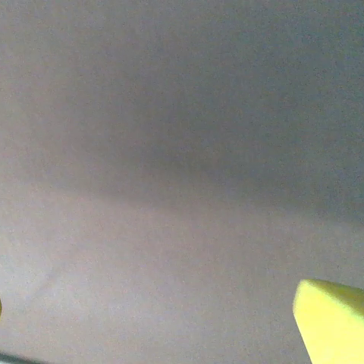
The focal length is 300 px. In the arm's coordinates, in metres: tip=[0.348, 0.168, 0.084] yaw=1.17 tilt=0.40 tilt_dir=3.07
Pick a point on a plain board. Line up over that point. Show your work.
Plain board: pixel (140, 152)
Going straight down, the gripper lands at: (161, 242)
Gap right in the image: about -0.010 m
Gap up in the image: about 0.047 m
Image right, in the arm's axes = (cos(yaw), sin(yaw)) = (cos(1.17), sin(1.17)) = (0.390, 0.921)
Image up, in the arm's axes = (-sin(yaw), cos(yaw)) = (-0.921, 0.390)
Move = gap right * image right + gap up * image up = -0.010 * (0.390, 0.921) + 0.047 * (-0.921, 0.390) = (-0.047, 0.009) m
Target = tip + move = (0.348, 0.168) + (-0.047, 0.009) = (0.301, 0.177) m
Distance to move = sqrt((-0.047)^2 + 0.009^2) = 0.048 m
Lined up before moving (within 0.02 m)? 0.048 >= 0.02, so no
